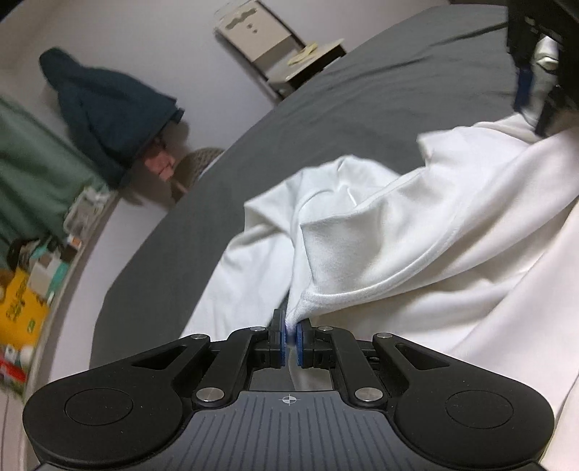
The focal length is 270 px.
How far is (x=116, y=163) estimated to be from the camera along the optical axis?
1.144 metres

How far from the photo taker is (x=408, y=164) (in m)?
0.289

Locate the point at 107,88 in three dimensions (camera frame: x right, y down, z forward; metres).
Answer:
(-0.879, -0.806, 0.965)

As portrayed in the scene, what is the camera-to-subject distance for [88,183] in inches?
42.67

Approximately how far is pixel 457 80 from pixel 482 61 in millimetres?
84

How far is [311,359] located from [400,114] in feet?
1.270

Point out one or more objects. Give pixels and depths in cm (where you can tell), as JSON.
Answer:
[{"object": "crumpled white cotton shirt", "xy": [416, 232]}, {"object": "grey bedsheet", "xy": [326, 109], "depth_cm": 50.6}]

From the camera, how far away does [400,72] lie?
0.414m

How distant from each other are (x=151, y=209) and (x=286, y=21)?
4.895 ft

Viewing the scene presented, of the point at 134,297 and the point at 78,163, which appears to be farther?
the point at 78,163

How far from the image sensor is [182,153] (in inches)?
63.24

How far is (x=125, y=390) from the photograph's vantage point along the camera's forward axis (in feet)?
0.200

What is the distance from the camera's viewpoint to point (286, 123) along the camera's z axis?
0.583 meters

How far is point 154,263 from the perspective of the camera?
2.032 ft

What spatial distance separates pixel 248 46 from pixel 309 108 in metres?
1.239

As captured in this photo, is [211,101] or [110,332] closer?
[110,332]

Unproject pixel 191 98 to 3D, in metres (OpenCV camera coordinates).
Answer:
(-0.580, -0.955, 1.446)

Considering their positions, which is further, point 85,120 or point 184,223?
point 85,120
